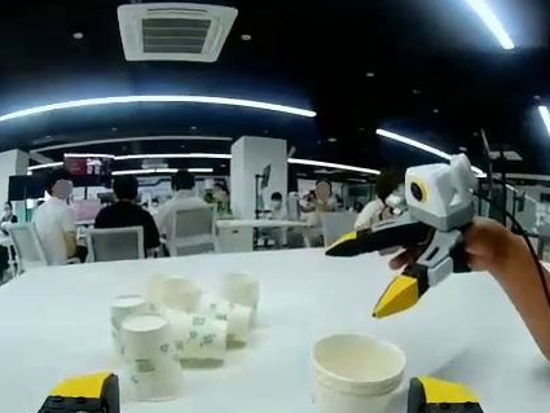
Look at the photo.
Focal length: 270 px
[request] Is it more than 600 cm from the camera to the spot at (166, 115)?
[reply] nope
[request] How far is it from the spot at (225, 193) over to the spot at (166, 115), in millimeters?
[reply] 1999 mm
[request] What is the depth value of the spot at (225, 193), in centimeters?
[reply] 556.3 cm
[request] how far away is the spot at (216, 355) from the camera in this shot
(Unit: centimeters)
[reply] 29.5 cm
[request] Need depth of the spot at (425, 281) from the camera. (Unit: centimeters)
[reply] 22.9 cm
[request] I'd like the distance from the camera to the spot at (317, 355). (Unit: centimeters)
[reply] 18.0 cm
